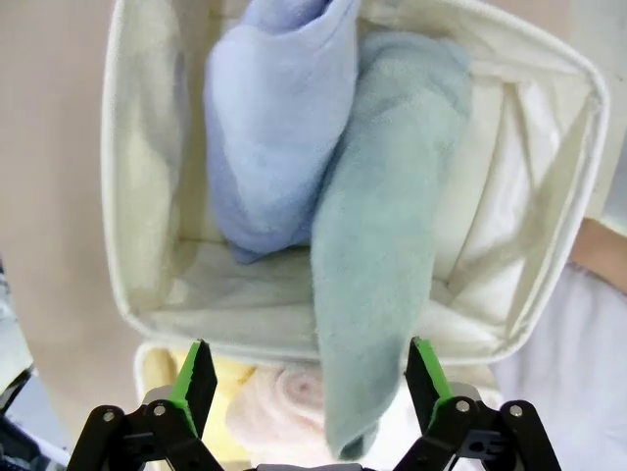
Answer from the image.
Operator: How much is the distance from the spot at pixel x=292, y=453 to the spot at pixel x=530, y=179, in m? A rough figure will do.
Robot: approx 0.27m
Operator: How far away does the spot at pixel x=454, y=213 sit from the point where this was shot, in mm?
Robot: It's roughly 297mm from the lens.
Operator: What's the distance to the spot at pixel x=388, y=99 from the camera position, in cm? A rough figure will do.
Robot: I'd say 19cm.
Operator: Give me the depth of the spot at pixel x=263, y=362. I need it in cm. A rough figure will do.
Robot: That's 21cm.
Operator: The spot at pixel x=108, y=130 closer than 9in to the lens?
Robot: yes
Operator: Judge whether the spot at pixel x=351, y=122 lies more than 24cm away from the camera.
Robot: no
